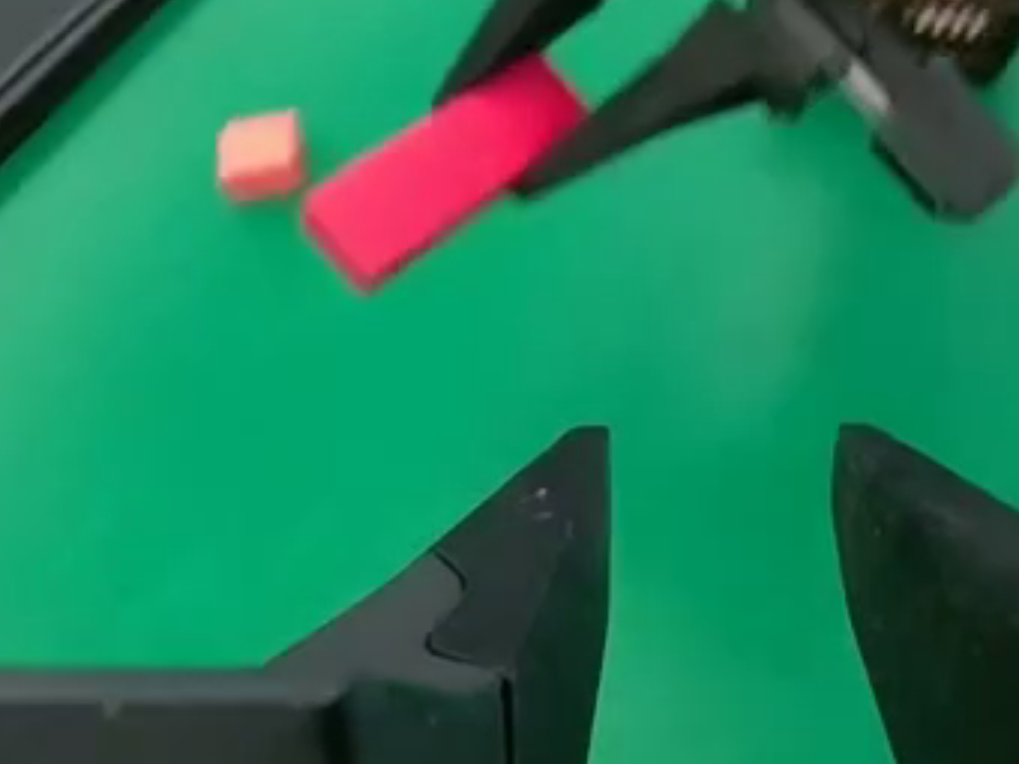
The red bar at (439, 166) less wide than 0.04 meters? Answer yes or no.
yes
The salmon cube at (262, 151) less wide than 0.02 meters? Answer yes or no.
no
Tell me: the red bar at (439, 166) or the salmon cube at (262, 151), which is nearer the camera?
red bar
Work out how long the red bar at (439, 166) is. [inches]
2.9
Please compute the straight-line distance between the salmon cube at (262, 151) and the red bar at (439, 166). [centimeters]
20.2
